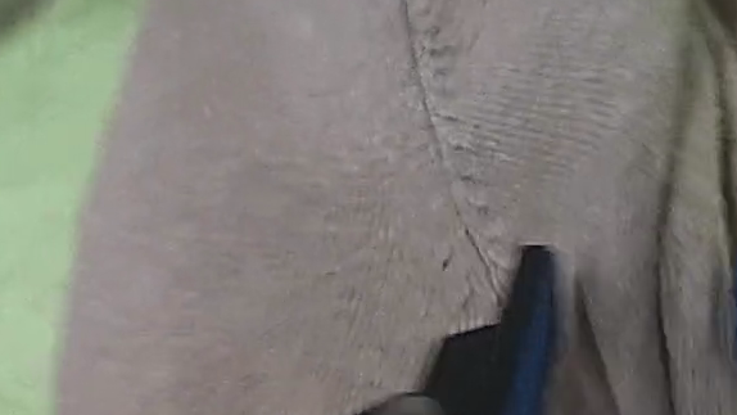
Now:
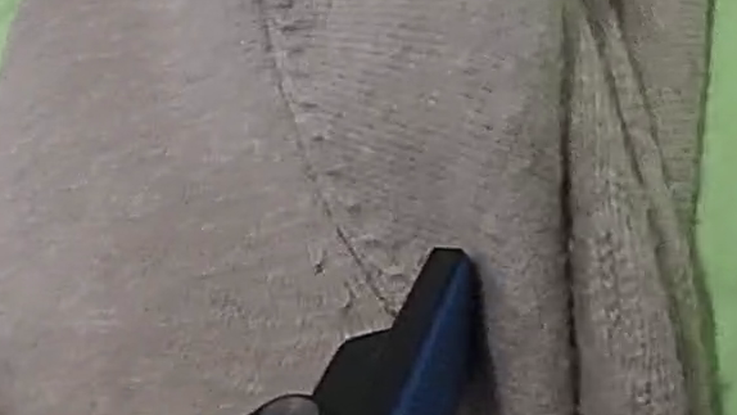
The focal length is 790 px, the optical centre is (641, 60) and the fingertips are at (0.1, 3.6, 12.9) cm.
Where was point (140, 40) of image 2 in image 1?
[266, 57]
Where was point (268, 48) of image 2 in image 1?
[414, 68]
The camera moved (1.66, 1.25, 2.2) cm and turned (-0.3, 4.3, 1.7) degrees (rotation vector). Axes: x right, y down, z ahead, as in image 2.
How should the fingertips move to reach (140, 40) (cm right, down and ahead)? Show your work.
In image 1: (266, 57)
Lens distortion: too large to triangulate
Estimated depth ≈ 17.1 cm
Right of the camera ≈ -12.7 cm
Down from the camera ≈ -0.5 cm
Offset = (right, down, depth) - fingertips = (-12.7, -0.5, 17.1) - (0.1, 3.6, 12.9) = (-12.8, -4.1, 4.2) cm
Would the fingertips close on that exact spot? no
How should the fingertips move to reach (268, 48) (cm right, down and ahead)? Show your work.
In image 1: (414, 68)
Lens distortion: too large to triangulate
Estimated depth ≈ 15.2 cm
Right of the camera ≈ -7.8 cm
Down from the camera ≈ -0.3 cm
Offset = (right, down, depth) - fingertips = (-7.8, -0.3, 15.2) - (0.1, 3.6, 12.9) = (-7.9, -3.9, 2.3) cm
Would the fingertips close on that exact spot? no
